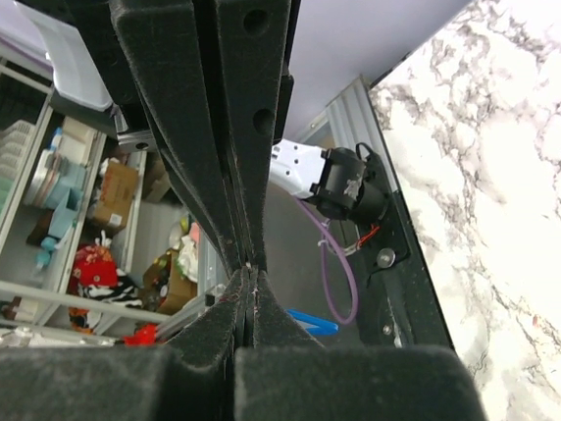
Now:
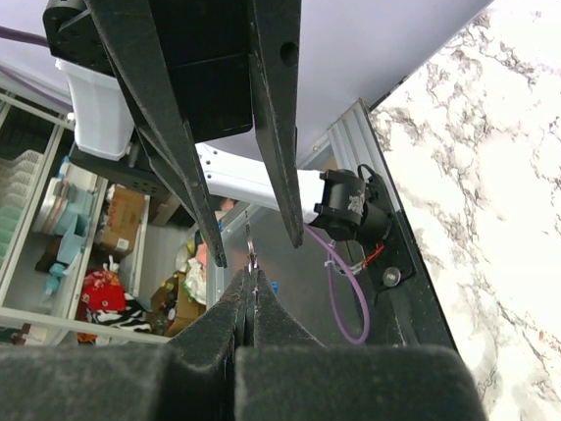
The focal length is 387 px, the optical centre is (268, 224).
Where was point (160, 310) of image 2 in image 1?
[152, 287]
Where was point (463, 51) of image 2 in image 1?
[470, 26]
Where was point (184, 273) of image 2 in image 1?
[177, 250]
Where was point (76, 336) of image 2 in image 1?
[68, 310]
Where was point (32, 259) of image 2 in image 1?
[23, 232]
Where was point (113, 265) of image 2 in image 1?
[105, 240]
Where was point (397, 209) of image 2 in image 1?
[394, 189]
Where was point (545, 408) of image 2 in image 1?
[535, 393]
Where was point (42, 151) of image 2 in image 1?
[34, 122]
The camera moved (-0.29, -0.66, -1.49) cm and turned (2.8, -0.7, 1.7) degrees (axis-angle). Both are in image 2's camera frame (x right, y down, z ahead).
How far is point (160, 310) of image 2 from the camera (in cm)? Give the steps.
Same point in image 1: (152, 287)
Lens distortion: small
Corrected for the turn = (152, 287) rotated by (-2.8, 0.7, -1.7) degrees = (158, 310)
Disparity in x = 158 - 160 = -2 px, too small to triangulate
Depth by eye ≈ 224.8 cm
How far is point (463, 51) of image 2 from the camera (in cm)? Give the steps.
Same point in image 1: (470, 26)
Lens distortion: small
Corrected for the turn = (470, 26) rotated by (-2.8, 0.7, -1.7) degrees = (466, 42)
Disparity in y = 42 - 51 = -9 px, too small to triangulate
Depth by eye ≈ 59.8 cm
